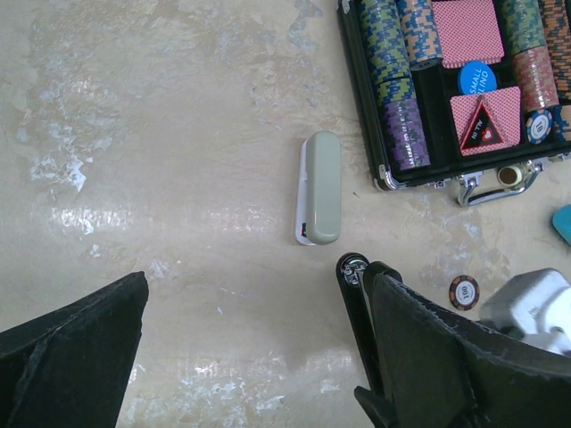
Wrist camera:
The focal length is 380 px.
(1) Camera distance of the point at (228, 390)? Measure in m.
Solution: Roughly 0.352 meters.
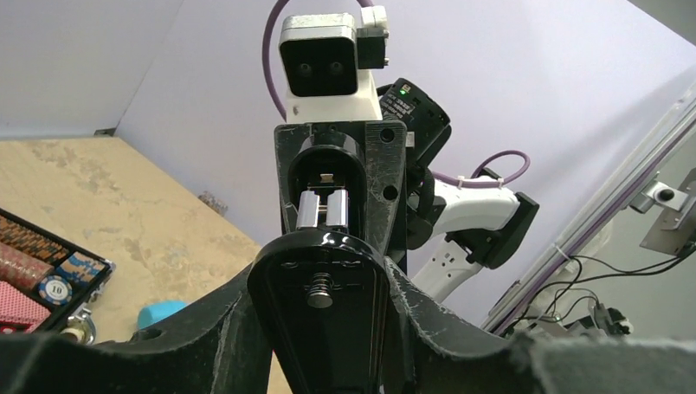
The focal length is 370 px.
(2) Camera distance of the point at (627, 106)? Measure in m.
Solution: Roughly 0.765 meters.
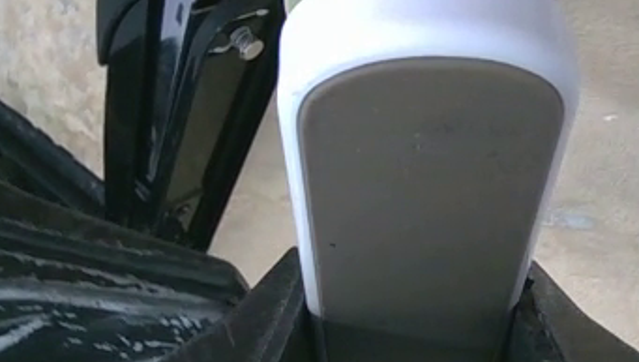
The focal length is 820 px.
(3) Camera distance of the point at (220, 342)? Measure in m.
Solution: Roughly 0.100 meters.
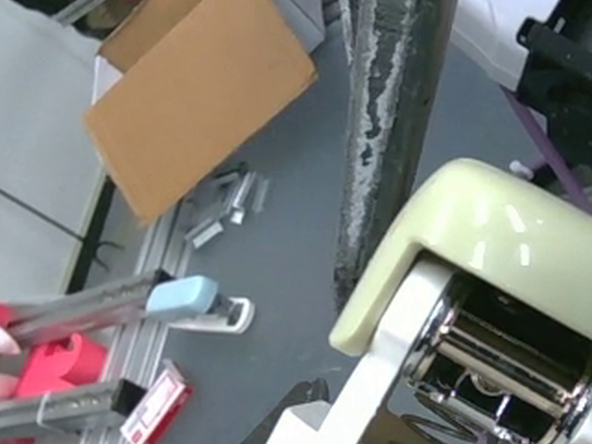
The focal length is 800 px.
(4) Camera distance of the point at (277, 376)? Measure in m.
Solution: Roughly 0.602 meters.
